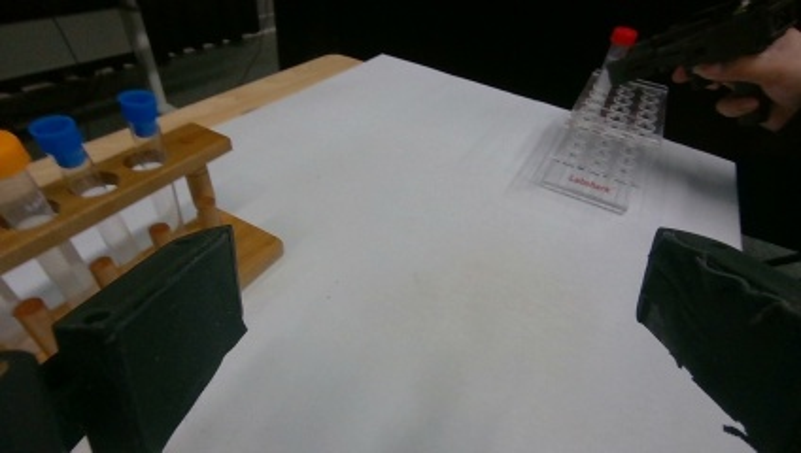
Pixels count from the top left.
How far does the red cap at (624, 34) lie from the point of view of this shot? Give it in inches. A rough figure will do. Use a full sentence. Answer: The camera is separated from the red cap at (624, 34) by 15 inches.
How far away from the viewer does the blue cap at (53, 131) sit? Give it in inches. A rough figure will do. Use a full sentence. Answer: The z-distance from the camera to the blue cap at (53, 131) is 7 inches.
Estimate the distance that separates the blue cap at (53, 131) and the red cap at (624, 34). Give it in inches. A rough figure will do. Use a full sentence. Answer: The distance from the blue cap at (53, 131) to the red cap at (624, 34) is 18 inches.
